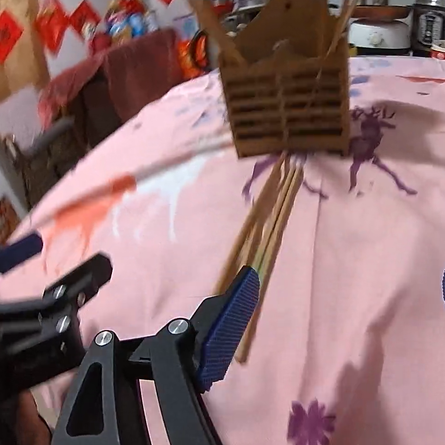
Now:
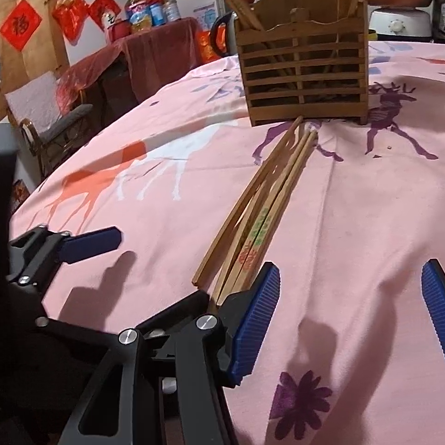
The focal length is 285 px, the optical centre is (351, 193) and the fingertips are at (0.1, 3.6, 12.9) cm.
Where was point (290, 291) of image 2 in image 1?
[291, 333]
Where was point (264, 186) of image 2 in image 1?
[257, 227]
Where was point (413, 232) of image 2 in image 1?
[395, 274]
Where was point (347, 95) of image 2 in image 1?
[330, 129]
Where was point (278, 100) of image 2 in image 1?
[263, 134]
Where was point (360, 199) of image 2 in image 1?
[346, 240]
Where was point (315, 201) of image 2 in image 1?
[305, 244]
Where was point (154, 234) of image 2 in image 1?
[156, 277]
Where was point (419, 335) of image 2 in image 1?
[405, 372]
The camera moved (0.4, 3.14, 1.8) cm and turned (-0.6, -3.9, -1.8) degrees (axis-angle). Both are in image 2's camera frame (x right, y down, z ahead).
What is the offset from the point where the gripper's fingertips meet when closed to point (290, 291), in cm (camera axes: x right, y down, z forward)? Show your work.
In image 1: (291, 333)
Lens distortion: too large to triangulate
Depth by eye ≈ 14.9 cm
Right of the camera ≈ -3.4 cm
Down from the camera ≈ 5.4 cm
Offset = (right, down, depth) − fingertips = (-3.4, 5.4, 14.9) − (0.1, 3.6, 12.9) = (-3.5, 1.8, 2.0) cm
Between the fingers? no
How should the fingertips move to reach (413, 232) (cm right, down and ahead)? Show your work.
In image 1: (395, 274)
Lens distortion: small
With the camera's turn undone = (395, 274) rotated by (0.6, 3.9, 1.8) degrees = (412, 273)
Shift in y = 273 − 232 = 41 px
Pixels from centre = 273 − 193 = 80 px
Depth = (focal length × move down − pixels from centre × move ahead) / shift = (285 × 3.14 − 80 × 1.8) / 41 = (894.9 − 144) / 41 = 750.9 / 41 = 18.3 cm
Right of the camera ≈ 4.1 cm
Down from the camera ≈ 2.6 cm
Offset = (right, down, depth) − fingertips = (4.1, 2.6, 18.3) − (0.1, 3.6, 12.9) = (4.0, -1.0, 5.4) cm
Between the fingers? no
